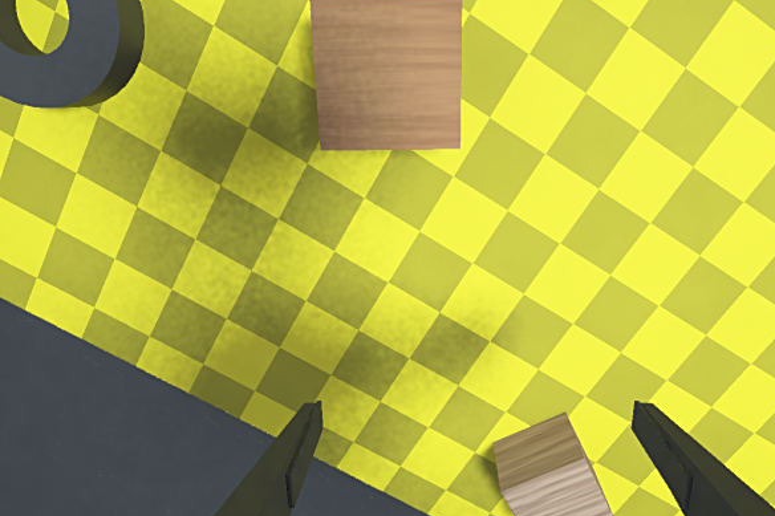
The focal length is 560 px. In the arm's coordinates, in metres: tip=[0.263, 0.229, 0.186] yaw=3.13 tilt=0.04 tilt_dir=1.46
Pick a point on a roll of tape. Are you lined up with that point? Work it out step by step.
Roll of tape: pixel (82, 56)
Where the gripper would land: (459, 273)
Gap right in the image ≈ -0.141 m
Gap up in the image ≈ 0.090 m
Image right, in the arm's axes = (cos(yaw), sin(yaw)) = (cos(3.13), sin(3.13)) = (-1.000, 0.012)
Image up, in the arm's axes = (-sin(yaw), cos(yaw)) = (-0.012, -1.000)
Move = gap right * image right + gap up * image up = -0.141 * (-1.000, 0.012) + 0.090 * (-0.012, -1.000) = (0.140, -0.092) m
New position = tip + move = (0.263, 0.229) + (0.140, -0.092) = (0.403, 0.137) m
Distance to move = sqrt(0.140^2 + (-0.092)^2) = 0.168 m
Lined up (within 0.02 m)? 0.168 >= 0.02, so no
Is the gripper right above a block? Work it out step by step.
Block: pixel (388, 69)
Where the gripper would land: (459, 273)
Gap right in the image ≈ -0.025 m
Gap up in the image ≈ 0.083 m
Image right, in the arm's axes = (cos(yaw), sin(yaw)) = (cos(3.13), sin(3.13)) = (-1.000, 0.012)
Image up, in the arm's axes = (-sin(yaw), cos(yaw)) = (-0.012, -1.000)
Move = gap right * image right + gap up * image up = -0.025 * (-1.000, 0.012) + 0.083 * (-0.012, -1.000) = (0.024, -0.083) m
New position = tip + move = (0.263, 0.229) + (0.024, -0.083) = (0.287, 0.146) m
Distance to move = sqrt(0.024^2 + (-0.083)^2) = 0.086 m
Lined up (within 0.02 m)? 0.086 >= 0.02, so no
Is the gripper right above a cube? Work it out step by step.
Cube: pixel (551, 484)
Where the gripper would land: (459, 273)
Gap right in the image ≈ 0.040 m
Gap up in the image ≈ -0.086 m
Image right, in the arm's axes = (cos(yaw), sin(yaw)) = (cos(3.13), sin(3.13)) = (-1.000, 0.012)
Image up, in the arm's axes = (-sin(yaw), cos(yaw)) = (-0.012, -1.000)
Move = gap right * image right + gap up * image up = 0.040 * (-1.000, 0.012) + (-0.086) * (-0.012, -1.000) = (-0.039, 0.086) m
New position = tip + move = (0.263, 0.229) + (-0.039, 0.086) = (0.224, 0.315) m
Distance to move = sqrt((-0.039)^2 + 0.086^2) = 0.094 m
Lined up (within 0.02 m)? 0.094 >= 0.02, so no
